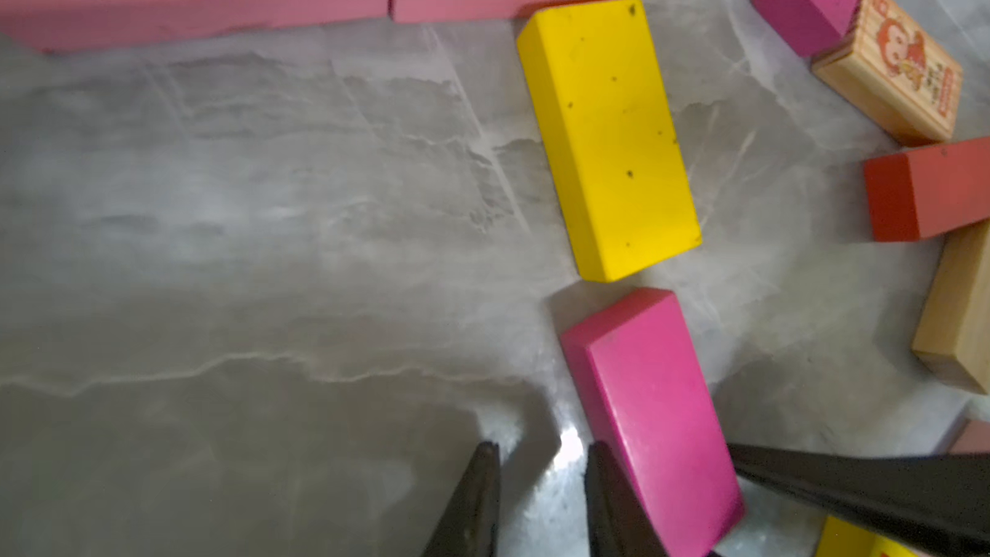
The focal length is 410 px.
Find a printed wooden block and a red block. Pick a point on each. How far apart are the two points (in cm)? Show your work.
Printed wooden block: at (893, 61), depth ~ 14.1 cm
Red block: at (931, 189), depth ~ 14.6 cm
Offset across the image ~ 4.4 cm
Depth offset = 14.6 - 14.1 = 0.5 cm
Distance = sqrt(offset across the image**2 + depth offset**2) = sqrt(4.4**2 + 0.5**2) = 4.4 cm
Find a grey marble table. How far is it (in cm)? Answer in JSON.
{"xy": [209, 201], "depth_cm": 8.1}
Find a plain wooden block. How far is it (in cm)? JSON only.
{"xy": [970, 303], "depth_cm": 15.5}
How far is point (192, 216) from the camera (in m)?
0.080
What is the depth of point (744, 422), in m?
0.130
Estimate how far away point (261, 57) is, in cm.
8.5
